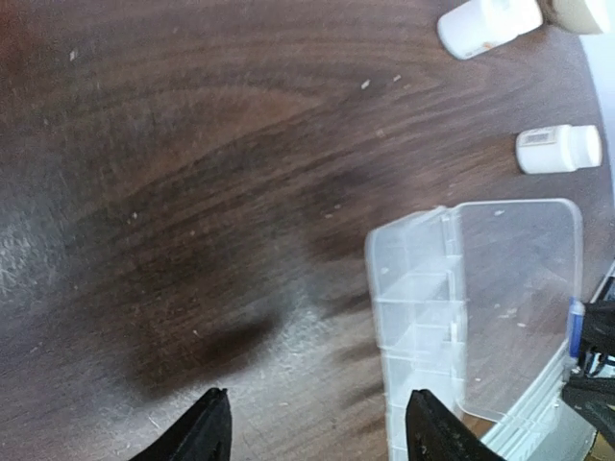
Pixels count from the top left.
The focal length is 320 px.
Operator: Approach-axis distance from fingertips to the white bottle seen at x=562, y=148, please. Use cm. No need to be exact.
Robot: 12 centimetres.
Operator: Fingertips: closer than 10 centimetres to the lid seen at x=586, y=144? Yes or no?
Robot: No.
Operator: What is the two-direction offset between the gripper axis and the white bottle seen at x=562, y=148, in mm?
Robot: Right by 162 millimetres / up by 74 millimetres.
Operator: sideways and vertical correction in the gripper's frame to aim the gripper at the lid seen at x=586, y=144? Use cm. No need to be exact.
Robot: Right by 17 centimetres / up by 8 centimetres.
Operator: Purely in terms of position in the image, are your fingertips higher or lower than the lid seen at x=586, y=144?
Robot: Lower.
